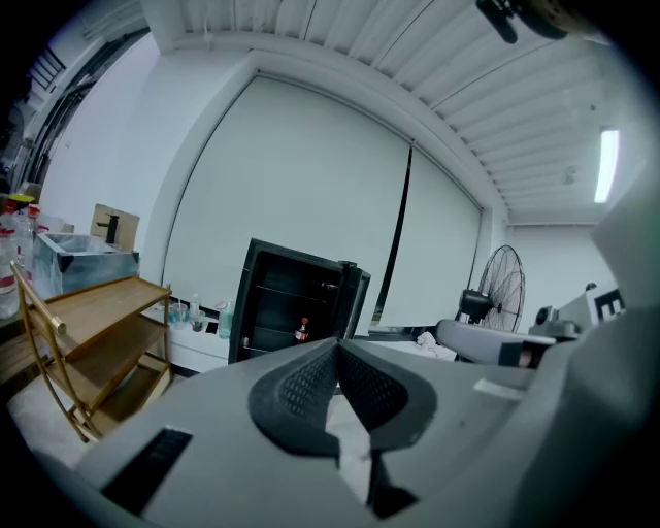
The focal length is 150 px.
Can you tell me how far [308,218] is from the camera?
112.0 centimetres

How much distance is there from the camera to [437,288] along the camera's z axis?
1621mm

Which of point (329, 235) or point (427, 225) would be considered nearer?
point (329, 235)

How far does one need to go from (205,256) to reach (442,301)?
2.46 m

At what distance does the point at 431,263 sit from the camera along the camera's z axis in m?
1.55

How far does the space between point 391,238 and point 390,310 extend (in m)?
0.68

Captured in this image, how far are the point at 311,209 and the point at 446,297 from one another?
1903 mm

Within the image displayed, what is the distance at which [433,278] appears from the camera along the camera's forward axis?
1582 mm

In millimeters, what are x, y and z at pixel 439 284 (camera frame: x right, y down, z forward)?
(1284, 255, 1631)

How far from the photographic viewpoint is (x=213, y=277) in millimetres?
935

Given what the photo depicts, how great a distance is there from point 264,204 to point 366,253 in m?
0.88

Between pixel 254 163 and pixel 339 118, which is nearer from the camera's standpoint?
pixel 254 163

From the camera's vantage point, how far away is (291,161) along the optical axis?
1.05 meters

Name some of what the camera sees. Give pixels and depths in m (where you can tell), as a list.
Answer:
- red bottle (301, 331): 0.676 m
- shelf (286, 293)

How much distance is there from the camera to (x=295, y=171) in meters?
1.06

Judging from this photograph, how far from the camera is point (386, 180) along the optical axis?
131.2 cm

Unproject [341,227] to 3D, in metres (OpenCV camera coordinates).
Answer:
(0.079, -0.279, 1.203)

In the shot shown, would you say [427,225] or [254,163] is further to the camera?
[427,225]
